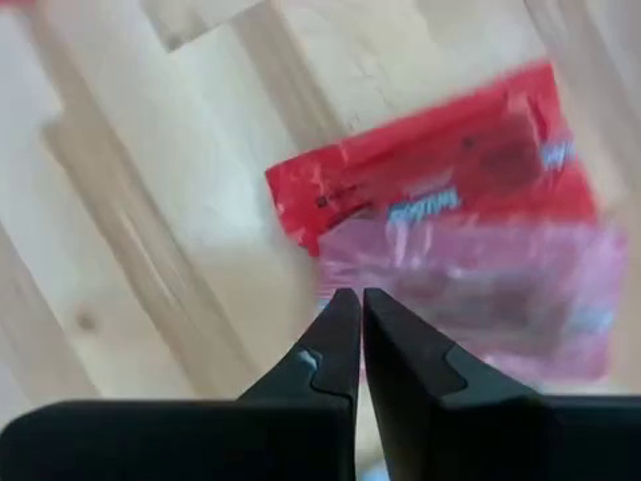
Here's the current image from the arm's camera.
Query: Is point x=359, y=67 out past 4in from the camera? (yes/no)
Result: Yes.
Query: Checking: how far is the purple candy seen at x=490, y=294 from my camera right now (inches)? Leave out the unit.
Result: 6.2
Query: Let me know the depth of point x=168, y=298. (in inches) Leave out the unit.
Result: 6.6
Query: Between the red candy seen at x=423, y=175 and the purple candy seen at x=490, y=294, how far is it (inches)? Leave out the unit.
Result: 2.0
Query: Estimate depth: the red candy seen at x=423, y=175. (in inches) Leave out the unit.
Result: 6.1
